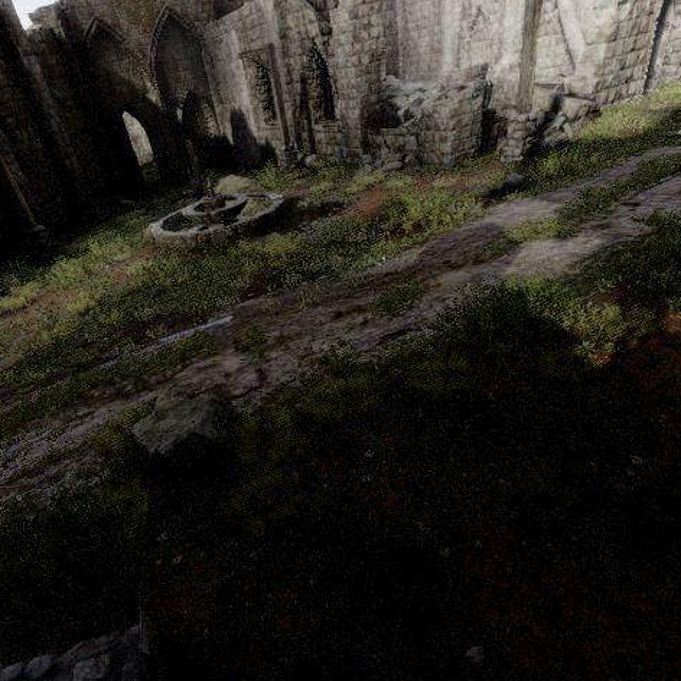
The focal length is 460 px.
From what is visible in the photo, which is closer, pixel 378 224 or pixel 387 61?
pixel 378 224

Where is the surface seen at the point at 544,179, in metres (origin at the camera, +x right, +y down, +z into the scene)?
(5.12, -4.01, 12.84)

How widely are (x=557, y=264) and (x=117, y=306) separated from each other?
911 cm

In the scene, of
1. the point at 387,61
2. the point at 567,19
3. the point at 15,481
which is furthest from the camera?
the point at 387,61

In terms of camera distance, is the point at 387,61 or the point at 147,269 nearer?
the point at 147,269

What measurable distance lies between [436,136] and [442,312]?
33.5ft

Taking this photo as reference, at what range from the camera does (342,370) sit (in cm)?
681

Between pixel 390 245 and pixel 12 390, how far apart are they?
322 inches

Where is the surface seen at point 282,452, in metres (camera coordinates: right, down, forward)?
(-0.70, 1.33, 5.27)

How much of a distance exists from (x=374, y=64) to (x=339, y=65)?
1.31 metres

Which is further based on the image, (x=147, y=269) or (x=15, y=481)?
(x=147, y=269)

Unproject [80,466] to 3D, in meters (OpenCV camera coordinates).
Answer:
(-3.50, 1.70, 5.75)

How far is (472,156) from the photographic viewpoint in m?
15.9

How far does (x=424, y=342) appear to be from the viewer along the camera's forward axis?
7.14m

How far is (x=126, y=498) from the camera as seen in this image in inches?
201

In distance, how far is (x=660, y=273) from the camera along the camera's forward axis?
7.95 meters

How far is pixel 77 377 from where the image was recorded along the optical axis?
7813 millimetres

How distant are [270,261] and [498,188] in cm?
627

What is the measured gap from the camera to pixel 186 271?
1110 cm

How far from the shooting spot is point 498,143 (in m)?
16.8

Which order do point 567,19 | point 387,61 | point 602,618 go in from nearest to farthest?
point 602,618 < point 567,19 < point 387,61

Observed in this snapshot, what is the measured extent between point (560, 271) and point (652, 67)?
1767cm

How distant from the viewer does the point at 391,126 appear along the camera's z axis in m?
19.5
